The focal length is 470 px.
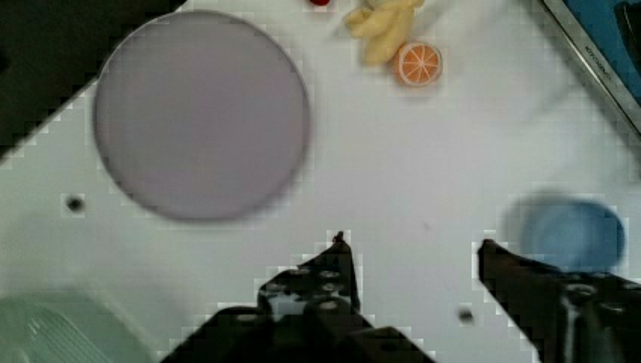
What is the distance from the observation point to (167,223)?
1.708ft

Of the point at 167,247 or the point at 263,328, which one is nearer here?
the point at 263,328

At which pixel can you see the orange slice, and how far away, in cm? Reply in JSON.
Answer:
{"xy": [418, 64], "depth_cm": 51.2}

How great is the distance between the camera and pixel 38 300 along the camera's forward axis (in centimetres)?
51.8

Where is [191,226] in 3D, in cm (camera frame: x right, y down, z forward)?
(-15.2, 5.5, 52.0)

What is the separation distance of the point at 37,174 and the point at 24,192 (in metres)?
0.024

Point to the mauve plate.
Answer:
(203,114)

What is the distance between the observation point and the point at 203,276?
519mm

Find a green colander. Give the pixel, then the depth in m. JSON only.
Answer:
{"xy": [46, 333], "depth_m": 0.517}

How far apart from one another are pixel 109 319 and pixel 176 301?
0.249ft

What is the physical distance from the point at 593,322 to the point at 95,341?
538mm

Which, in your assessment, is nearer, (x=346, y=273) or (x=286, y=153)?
(x=346, y=273)

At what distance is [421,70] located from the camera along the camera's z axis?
0.512 m

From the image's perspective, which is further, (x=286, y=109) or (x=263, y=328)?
(x=286, y=109)

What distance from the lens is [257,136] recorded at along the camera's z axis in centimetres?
51.4

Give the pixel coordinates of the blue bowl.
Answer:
(579, 233)

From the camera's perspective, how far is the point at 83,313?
0.519 meters

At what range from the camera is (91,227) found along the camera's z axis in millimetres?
521

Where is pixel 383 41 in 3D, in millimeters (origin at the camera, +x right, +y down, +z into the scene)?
(62, -151, 524)

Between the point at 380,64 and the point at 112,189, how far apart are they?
0.331 meters

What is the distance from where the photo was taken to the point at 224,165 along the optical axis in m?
0.514
